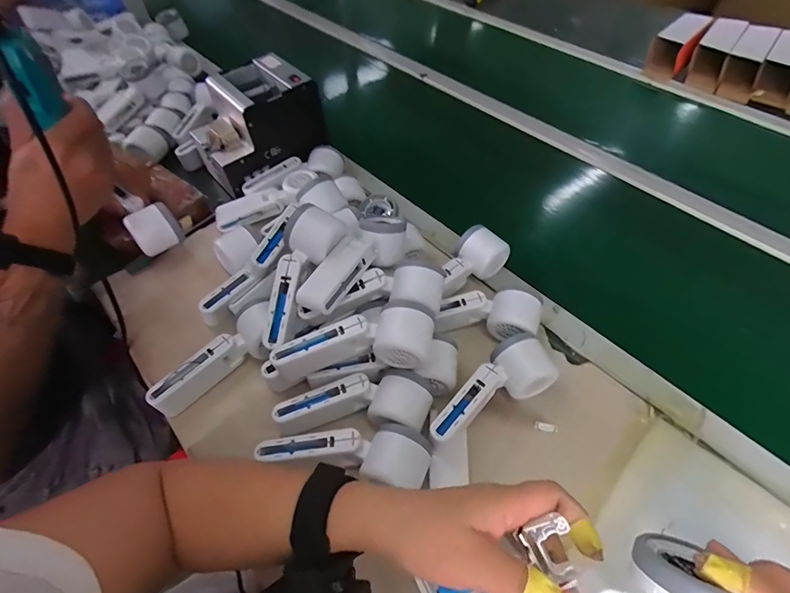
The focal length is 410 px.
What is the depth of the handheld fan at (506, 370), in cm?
44.5
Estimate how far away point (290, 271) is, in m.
0.429
